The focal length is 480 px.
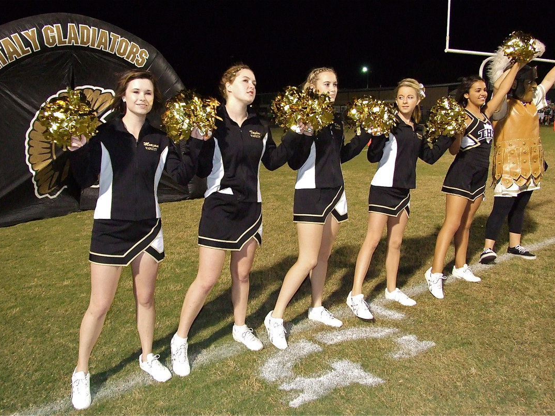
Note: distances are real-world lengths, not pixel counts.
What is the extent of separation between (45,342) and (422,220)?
4.76m

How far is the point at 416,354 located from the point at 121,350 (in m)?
1.92

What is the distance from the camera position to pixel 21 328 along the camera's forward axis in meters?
3.53

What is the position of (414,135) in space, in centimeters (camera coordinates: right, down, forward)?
(101, -53, 348)

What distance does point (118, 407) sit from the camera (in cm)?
256

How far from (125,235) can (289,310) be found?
65.4 inches

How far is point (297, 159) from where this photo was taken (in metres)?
3.04

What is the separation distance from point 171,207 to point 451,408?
5.92 m

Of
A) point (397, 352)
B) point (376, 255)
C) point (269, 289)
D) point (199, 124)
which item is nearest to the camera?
point (199, 124)

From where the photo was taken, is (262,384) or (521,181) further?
(521,181)

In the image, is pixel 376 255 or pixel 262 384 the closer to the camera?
pixel 262 384

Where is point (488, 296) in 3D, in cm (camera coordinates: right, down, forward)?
(173, 73, 389)

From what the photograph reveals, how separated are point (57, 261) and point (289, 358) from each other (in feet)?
10.5

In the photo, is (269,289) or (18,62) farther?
(18,62)

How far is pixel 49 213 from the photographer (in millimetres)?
7208

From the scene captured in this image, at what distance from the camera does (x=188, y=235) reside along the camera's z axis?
599cm

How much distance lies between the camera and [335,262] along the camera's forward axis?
485cm

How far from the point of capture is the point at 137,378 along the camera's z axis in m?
2.83

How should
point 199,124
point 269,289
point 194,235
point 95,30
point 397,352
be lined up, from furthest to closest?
point 95,30 > point 194,235 > point 269,289 > point 397,352 > point 199,124

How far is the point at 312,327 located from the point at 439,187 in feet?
19.8

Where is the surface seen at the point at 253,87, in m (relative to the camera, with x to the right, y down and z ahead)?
(-0.14, -0.70, 2.79)

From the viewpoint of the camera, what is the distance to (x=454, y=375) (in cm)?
275

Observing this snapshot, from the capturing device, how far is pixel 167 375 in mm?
2806
